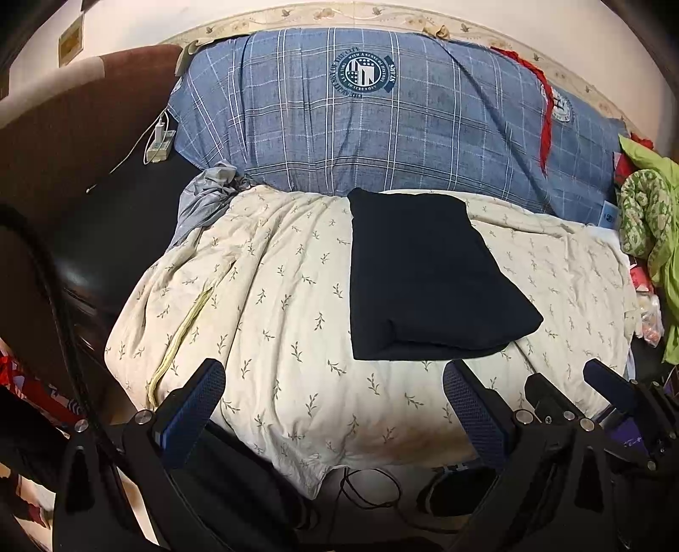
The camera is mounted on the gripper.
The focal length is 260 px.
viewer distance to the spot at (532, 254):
45 centimetres
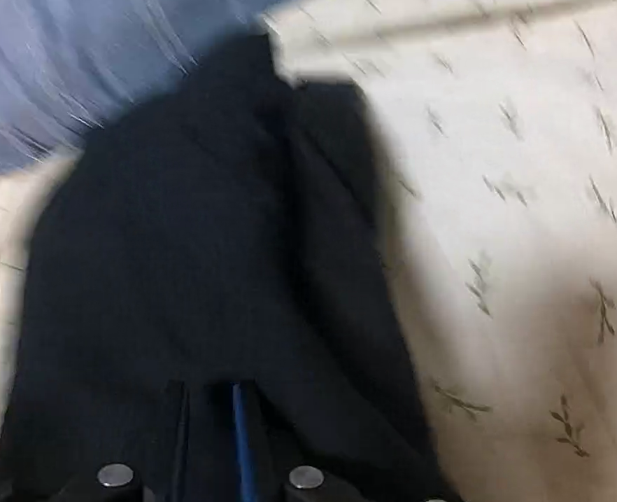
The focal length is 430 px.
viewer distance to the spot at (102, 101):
42 centimetres
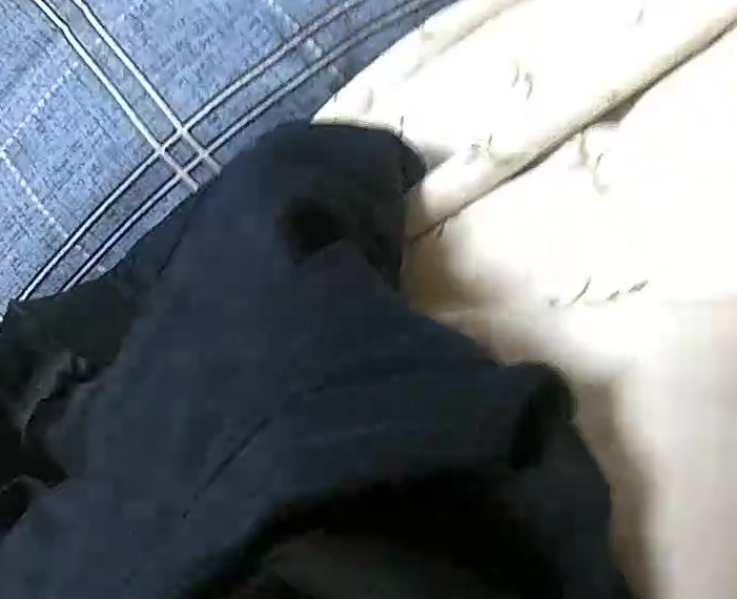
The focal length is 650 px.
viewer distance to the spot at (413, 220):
21 centimetres
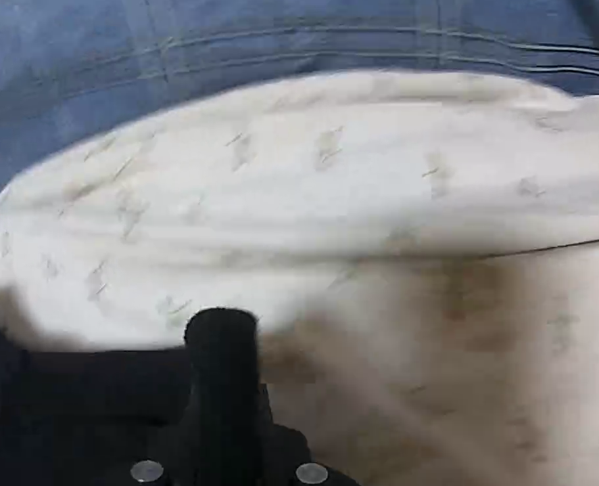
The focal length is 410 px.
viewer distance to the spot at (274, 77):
24 centimetres
